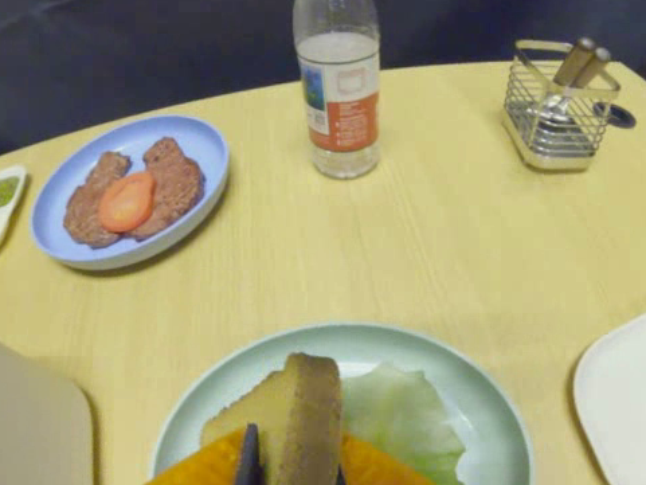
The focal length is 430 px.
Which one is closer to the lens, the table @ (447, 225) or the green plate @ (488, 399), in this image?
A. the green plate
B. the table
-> A.
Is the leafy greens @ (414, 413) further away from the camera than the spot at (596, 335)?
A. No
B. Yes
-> A.
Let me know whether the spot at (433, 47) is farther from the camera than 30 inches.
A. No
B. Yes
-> A.
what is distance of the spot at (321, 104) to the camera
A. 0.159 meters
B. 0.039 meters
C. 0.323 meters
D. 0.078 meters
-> C.
